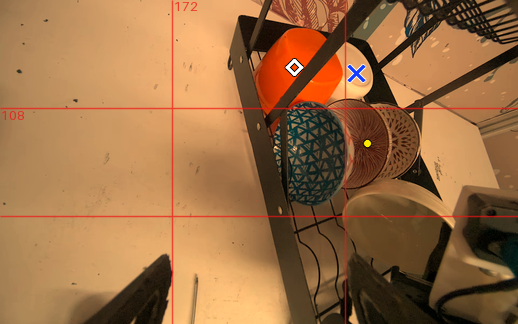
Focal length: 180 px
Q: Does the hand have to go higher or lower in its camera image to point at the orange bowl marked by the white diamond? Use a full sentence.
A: In this camera frame, the fingers aim at the orange bowl marked by the white diamond once they move up.
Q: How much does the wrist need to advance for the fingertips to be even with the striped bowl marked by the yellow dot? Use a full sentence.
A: The approach depth from the fingertips to the striped bowl marked by the yellow dot is about 171 millimetres.
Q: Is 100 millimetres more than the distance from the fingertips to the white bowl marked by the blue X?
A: No.
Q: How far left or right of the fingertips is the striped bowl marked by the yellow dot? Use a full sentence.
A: For the fingers to line up with the striped bowl marked by the yellow dot, the hand should shift 155 millimetres right.
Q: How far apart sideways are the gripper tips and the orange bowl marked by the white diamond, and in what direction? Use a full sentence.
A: The lateral offset of the orange bowl marked by the white diamond from the gripper fingertips is 46 millimetres right.
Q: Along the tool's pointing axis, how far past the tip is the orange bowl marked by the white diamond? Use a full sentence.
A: The remaining forward travel before the fingers are even with the orange bowl marked by the white diamond is 173 millimetres.
